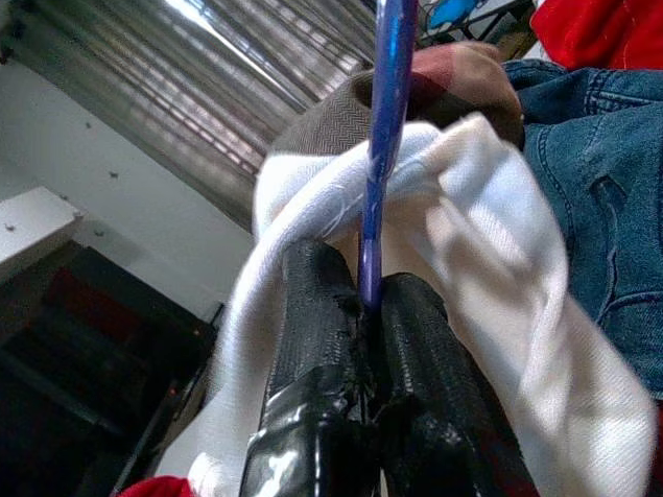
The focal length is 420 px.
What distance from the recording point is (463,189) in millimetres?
113

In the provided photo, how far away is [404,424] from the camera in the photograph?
60 millimetres

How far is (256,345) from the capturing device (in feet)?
0.34

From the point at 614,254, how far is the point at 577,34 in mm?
148

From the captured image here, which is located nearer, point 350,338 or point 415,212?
point 350,338

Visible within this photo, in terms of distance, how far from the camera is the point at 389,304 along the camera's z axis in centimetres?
8.3

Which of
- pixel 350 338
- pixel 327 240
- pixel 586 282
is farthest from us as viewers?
pixel 586 282

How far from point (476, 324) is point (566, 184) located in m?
0.14

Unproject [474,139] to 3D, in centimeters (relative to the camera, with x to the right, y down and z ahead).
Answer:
(3.8, -2.9, 11.3)

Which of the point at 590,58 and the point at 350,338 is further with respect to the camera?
the point at 590,58

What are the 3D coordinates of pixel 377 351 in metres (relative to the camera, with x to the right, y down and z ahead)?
(0.008, 0.018, 0.073)

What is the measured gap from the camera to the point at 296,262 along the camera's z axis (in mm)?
85

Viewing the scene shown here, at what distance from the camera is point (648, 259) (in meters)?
0.16

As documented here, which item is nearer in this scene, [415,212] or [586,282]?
[415,212]

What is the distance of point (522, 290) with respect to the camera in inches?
4.59

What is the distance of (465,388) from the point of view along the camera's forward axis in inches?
2.44

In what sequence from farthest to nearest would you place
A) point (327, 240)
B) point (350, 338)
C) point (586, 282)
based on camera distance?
point (586, 282)
point (327, 240)
point (350, 338)

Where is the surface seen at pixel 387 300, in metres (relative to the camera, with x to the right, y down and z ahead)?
(0.011, 0.010, 0.085)

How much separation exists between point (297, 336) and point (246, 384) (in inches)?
1.83

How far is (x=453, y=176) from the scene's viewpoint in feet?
0.37

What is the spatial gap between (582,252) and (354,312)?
0.18 metres

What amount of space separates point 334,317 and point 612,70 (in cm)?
25.3

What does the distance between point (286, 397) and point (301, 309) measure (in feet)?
0.05
